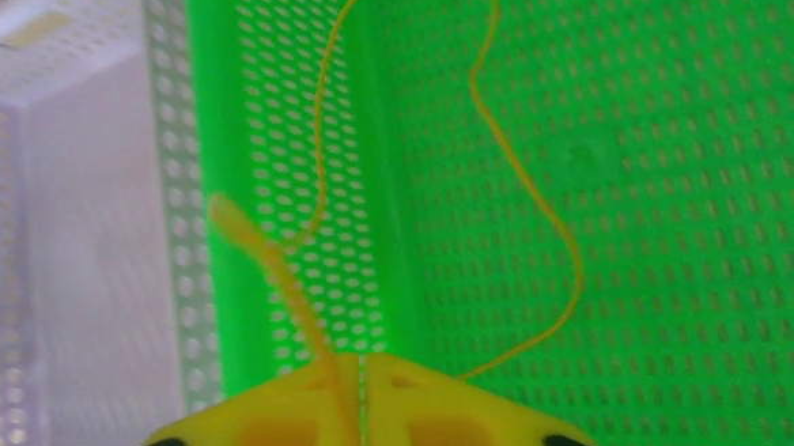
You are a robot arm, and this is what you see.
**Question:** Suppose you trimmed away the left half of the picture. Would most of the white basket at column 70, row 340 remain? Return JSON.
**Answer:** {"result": "no"}

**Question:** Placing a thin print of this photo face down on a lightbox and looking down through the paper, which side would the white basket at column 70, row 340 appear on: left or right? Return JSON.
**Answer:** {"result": "right"}

